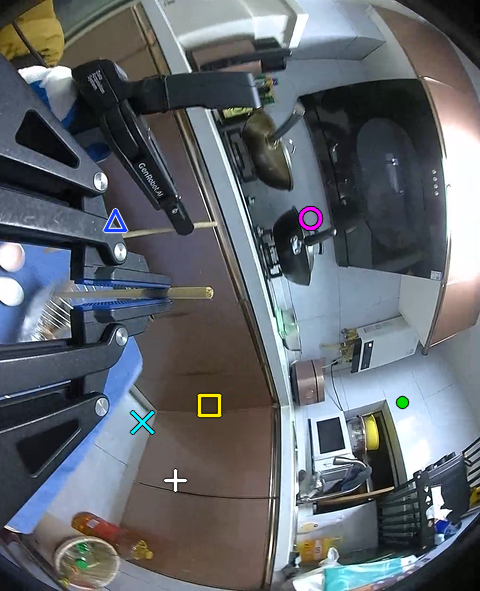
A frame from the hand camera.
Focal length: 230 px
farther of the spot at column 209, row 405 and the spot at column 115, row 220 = The spot at column 209, row 405
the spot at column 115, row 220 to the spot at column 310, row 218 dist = 35 in
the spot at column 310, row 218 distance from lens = 41 in
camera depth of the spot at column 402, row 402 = 42 in
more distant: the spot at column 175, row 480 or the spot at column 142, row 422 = The spot at column 142, row 422
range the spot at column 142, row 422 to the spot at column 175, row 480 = 17 in
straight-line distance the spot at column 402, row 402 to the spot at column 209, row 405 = 53 in
